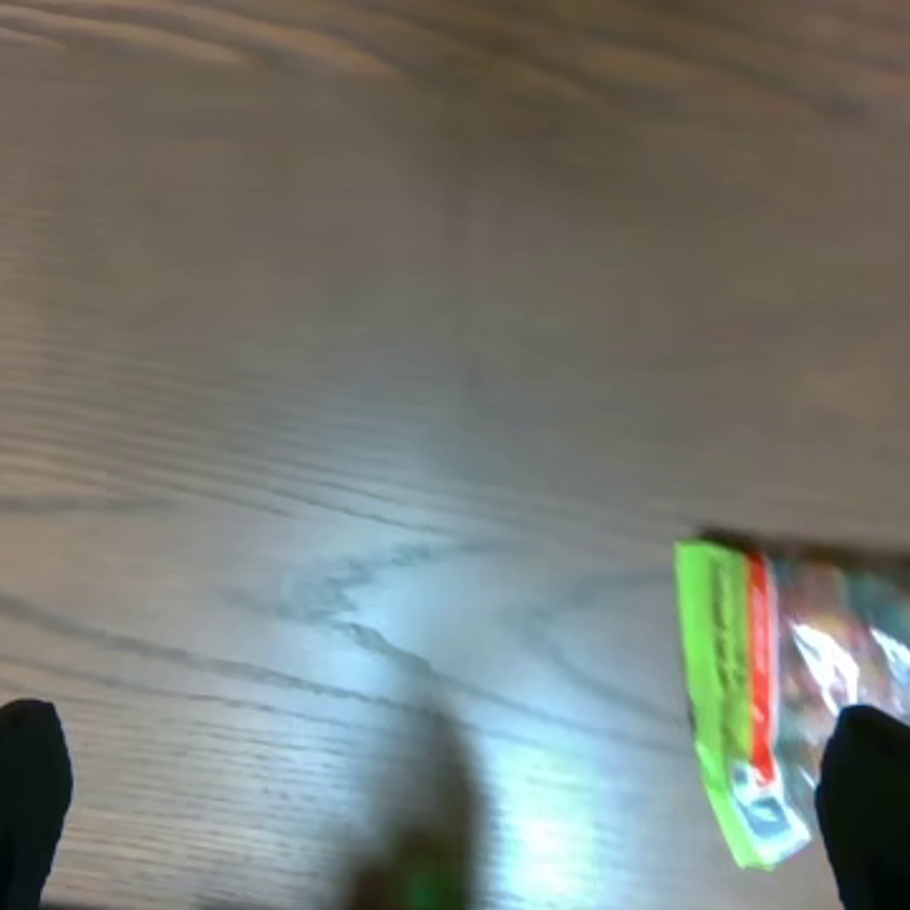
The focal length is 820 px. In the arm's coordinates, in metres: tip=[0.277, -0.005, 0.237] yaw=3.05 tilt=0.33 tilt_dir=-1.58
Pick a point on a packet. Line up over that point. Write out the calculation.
Packet: pixel (825, 630)
Where the gripper would land: (452, 461)
Error right in the image ~ 0.147 m
Error up in the image ~ -0.062 m
Image right, in the arm's axes = (cos(yaw), sin(yaw)) = (cos(3.05), sin(3.05)) = (-0.996, 0.091)
Image up, in the arm's axes = (-sin(yaw), cos(yaw)) = (-0.091, -0.996)
Move = error right * image right + error up * image up = 0.147 * (-0.996, 0.091) + (-0.062) * (-0.091, -0.996) = (-0.141, 0.075) m
New position = tip + move = (0.277, -0.005) + (-0.141, 0.075) = (0.136, 0.070) m
Distance to move = sqrt((-0.141)**2 + 0.075**2) = 0.160 m
Already lined up (within 0.02 m)? 0.160 >= 0.02, so no
